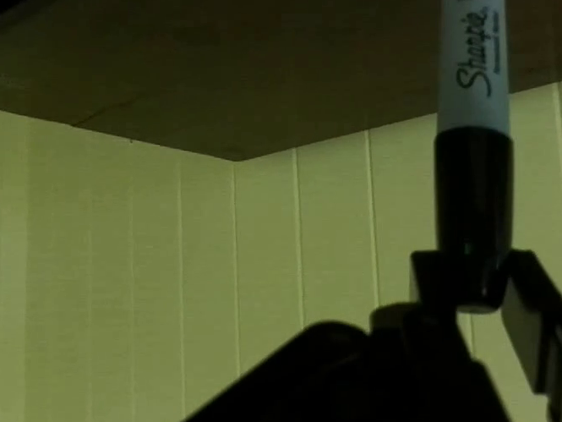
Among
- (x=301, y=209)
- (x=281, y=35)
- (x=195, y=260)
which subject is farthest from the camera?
(x=195, y=260)

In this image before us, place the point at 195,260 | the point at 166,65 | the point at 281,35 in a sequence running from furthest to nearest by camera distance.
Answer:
the point at 195,260
the point at 166,65
the point at 281,35

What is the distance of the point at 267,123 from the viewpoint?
48.9cm

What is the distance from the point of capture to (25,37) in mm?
337

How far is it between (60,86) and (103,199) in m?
0.395

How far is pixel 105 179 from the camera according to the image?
787 millimetres

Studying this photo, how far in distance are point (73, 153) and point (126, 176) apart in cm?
12.0

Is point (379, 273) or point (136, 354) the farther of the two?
point (136, 354)

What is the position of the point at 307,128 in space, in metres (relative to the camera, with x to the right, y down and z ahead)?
(0.022, -0.067, 0.508)

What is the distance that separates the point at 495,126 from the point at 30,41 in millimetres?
263

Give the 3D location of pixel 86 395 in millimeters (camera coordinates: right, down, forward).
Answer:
(-228, 220, 780)

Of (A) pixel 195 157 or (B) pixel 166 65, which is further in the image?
(A) pixel 195 157

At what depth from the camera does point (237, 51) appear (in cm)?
35.3

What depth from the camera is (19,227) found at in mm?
899

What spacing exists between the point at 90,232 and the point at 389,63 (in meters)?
0.532

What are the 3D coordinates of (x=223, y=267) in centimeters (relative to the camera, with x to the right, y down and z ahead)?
(-5.6, 5.7, 63.6)

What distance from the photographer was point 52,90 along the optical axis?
16.13 inches

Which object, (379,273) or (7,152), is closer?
(379,273)

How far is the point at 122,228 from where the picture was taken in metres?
0.758

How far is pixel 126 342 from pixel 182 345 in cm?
9.5

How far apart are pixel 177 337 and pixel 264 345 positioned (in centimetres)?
12.5

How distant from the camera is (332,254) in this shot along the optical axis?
54.3 centimetres

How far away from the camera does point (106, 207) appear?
782mm
